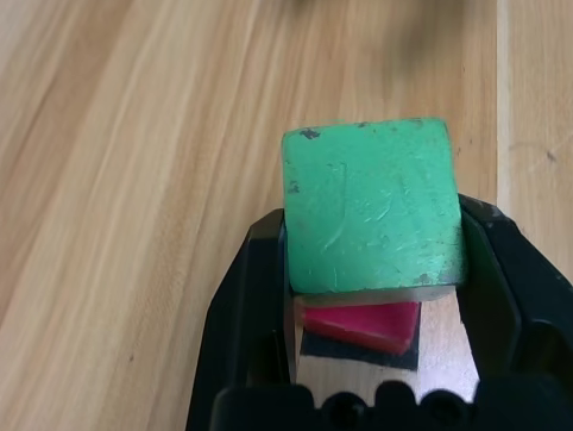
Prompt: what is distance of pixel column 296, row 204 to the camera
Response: I'd say 11.1 centimetres.

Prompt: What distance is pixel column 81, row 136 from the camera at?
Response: About 25.4 centimetres from the camera.

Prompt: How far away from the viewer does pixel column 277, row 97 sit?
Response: It's 25.1 centimetres away.

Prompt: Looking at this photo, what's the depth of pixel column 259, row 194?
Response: 23.1 centimetres, roughly.

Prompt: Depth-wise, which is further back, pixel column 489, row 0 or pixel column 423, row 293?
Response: Pixel column 489, row 0.

